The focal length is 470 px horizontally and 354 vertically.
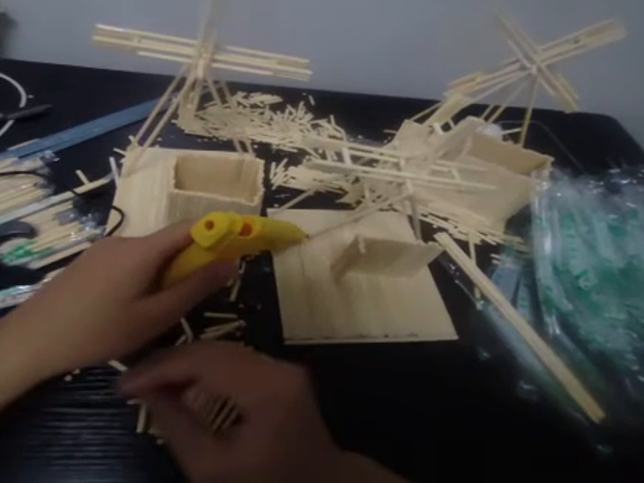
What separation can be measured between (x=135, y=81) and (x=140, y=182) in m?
0.26

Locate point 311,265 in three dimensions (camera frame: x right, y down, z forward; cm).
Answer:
(-1.2, 2.7, 44.7)

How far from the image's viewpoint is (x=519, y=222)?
0.54 m

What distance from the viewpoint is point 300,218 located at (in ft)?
1.51

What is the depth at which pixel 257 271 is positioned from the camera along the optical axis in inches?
17.13

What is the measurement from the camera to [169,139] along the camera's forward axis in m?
0.50

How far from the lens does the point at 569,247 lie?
48.9cm

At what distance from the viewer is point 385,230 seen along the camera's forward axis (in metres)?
0.49

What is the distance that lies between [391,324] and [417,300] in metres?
0.04

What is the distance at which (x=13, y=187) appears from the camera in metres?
0.41

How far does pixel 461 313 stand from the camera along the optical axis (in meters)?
0.46

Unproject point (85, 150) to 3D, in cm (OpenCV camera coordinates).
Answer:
(-25.3, -12.7, 46.1)

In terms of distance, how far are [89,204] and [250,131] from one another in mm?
217

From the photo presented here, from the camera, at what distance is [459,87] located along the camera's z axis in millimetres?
500

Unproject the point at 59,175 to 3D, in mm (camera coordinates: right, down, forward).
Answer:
(-266, -86, 439)
